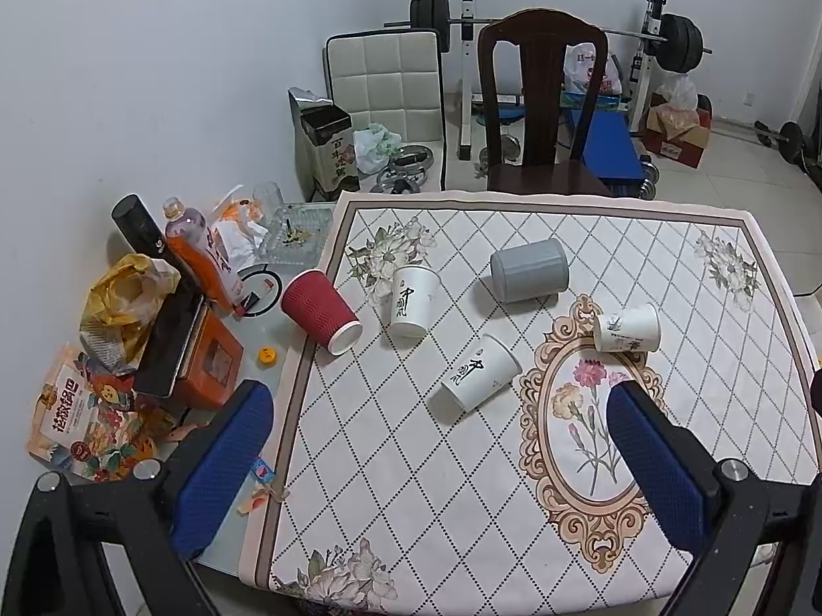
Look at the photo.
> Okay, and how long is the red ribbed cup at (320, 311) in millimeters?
approx. 125 millimeters
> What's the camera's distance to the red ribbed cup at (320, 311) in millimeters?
approx. 535 millimeters
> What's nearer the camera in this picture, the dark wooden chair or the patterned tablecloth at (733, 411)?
the patterned tablecloth
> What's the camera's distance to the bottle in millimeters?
approx. 518 millimeters
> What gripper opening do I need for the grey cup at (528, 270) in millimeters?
approx. 78 millimeters
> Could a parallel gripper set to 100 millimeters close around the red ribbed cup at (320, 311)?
yes
